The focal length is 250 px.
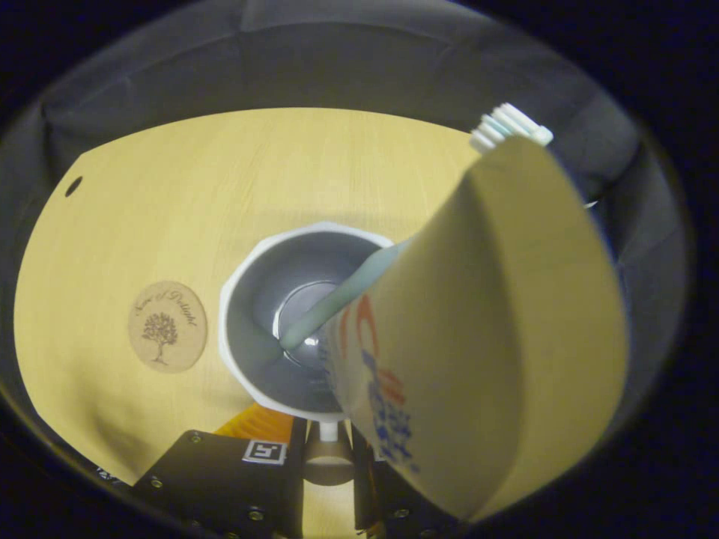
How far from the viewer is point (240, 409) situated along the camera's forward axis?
143 mm

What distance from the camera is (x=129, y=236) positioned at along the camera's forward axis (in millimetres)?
170

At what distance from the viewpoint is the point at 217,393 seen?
0.144 m

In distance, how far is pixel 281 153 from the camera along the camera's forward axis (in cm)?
23.4

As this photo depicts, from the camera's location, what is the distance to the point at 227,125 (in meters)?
0.245

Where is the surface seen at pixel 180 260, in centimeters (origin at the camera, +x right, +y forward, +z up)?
(-16.0, 17.5, 1.0)

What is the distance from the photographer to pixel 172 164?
8.28 inches

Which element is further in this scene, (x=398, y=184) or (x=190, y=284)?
(x=398, y=184)

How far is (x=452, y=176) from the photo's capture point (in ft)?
0.853

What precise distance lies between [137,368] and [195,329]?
0.088 m

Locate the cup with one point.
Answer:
(262, 315)

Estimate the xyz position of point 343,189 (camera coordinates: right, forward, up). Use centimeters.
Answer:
(-1.4, 22.6, 8.9)

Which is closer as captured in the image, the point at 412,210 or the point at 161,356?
the point at 161,356

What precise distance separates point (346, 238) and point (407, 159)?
0.226 meters

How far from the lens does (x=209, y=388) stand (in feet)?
0.471

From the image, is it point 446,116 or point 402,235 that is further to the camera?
point 446,116

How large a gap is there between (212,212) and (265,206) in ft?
0.181

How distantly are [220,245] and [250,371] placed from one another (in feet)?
0.511
